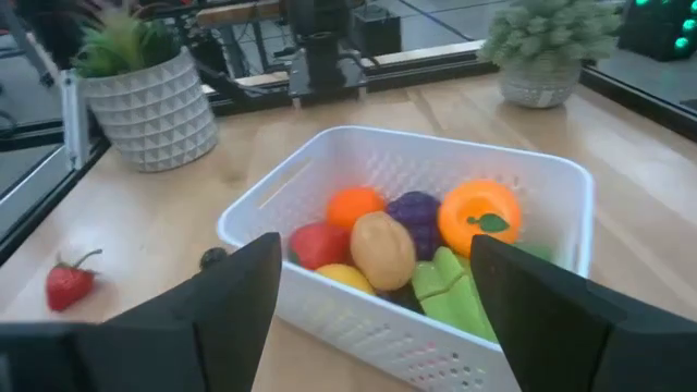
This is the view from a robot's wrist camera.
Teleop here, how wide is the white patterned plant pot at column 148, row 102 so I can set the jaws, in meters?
0.128 m
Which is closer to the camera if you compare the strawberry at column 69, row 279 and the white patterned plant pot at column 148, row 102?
the strawberry
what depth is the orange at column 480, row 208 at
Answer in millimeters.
231 mm
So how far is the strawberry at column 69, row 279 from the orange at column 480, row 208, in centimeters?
32.4 cm
